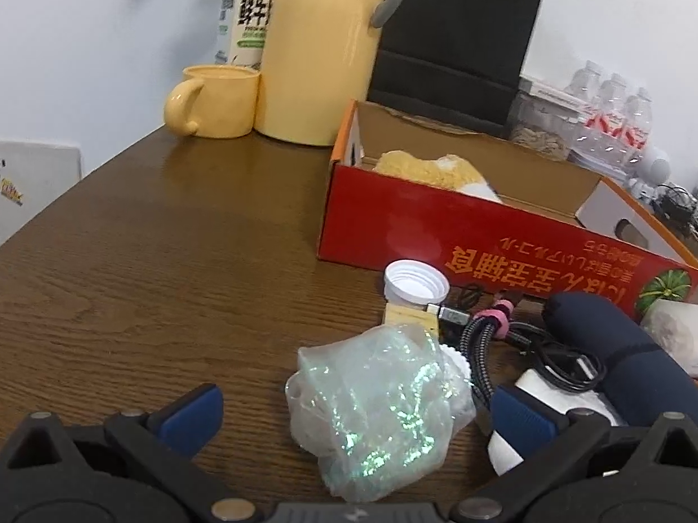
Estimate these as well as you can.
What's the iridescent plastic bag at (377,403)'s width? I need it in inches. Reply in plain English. The breadth of the iridescent plastic bag at (377,403) is about 2.6 in.
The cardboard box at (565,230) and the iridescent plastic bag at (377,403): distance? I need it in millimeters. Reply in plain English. As the crow flies, the cardboard box at (565,230) to the iridescent plastic bag at (377,403) is 196 mm.
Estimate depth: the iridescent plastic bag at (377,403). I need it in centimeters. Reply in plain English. Measured from the camera, the iridescent plastic bag at (377,403) is 13.6 cm away.
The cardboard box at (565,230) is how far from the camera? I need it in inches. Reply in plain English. The cardboard box at (565,230) lies at roughly 10.2 in from the camera.
